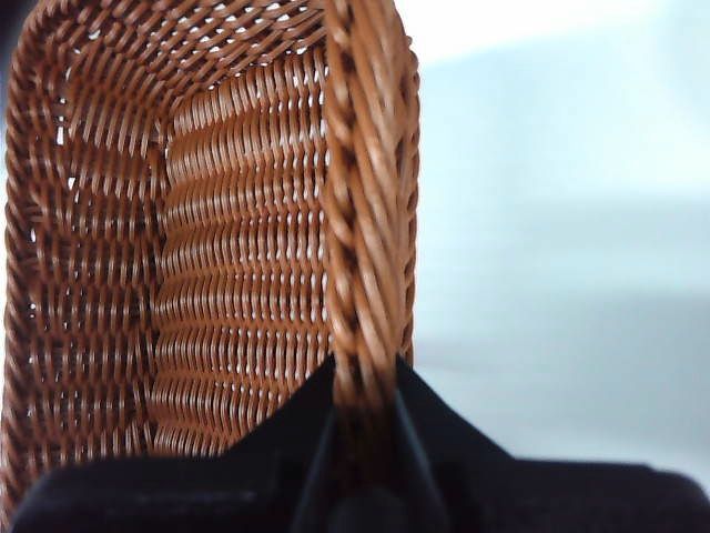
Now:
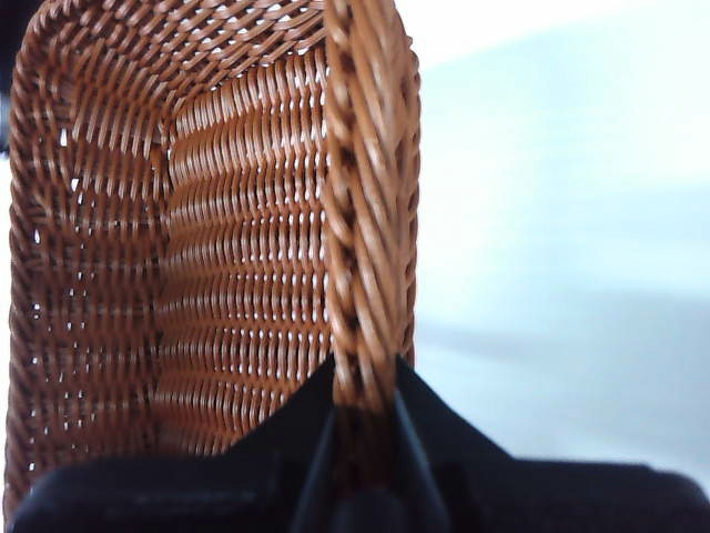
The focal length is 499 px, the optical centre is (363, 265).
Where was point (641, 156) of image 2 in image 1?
[427, 179]
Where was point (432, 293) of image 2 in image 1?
hidden
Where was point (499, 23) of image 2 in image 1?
hidden
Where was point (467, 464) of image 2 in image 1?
on the gripper
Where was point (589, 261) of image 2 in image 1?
hidden
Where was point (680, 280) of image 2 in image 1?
[450, 273]
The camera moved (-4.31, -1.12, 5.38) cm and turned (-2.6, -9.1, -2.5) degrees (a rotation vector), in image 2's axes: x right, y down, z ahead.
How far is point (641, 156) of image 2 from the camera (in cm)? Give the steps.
Match in image 1: (427, 179)
Lens distortion: small
Without the rotation = (427, 179) rotated by (2.6, 9.1, 2.5) degrees = (515, 157)
Shift in x = 515 − 641 = -126 px
Pixels from centre = 515 − 363 = 152 px
Depth = (focal length × move right − pixels from centre × move ahead) / shift = (499 × (-4.31) − 152 × 5.38) / (-126) = (-2150.69 − 817.76) / (-126) = -2968.45 / (-126) = 23.6 cm
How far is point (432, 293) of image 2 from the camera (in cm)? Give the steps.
Match in image 1: hidden, so can't triangulate
Depth ≈ 28.1 cm
